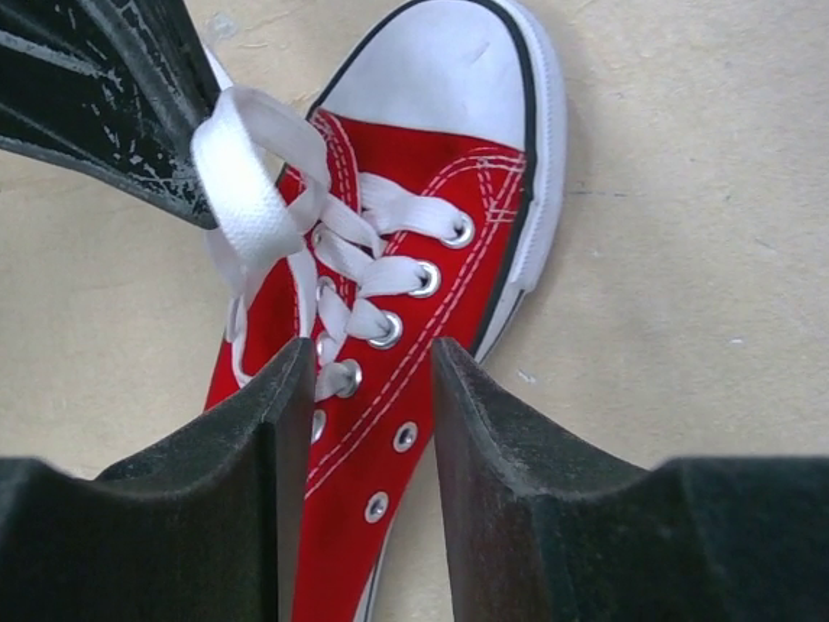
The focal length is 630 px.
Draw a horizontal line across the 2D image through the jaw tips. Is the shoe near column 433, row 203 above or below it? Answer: In the 2D image, the shoe near column 433, row 203 is above the jaw tips.
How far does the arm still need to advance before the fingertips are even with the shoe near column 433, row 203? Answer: About 3.7cm.
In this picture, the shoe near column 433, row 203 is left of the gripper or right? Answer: I'm going with right.
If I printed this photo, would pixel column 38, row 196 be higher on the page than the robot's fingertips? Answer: Yes.
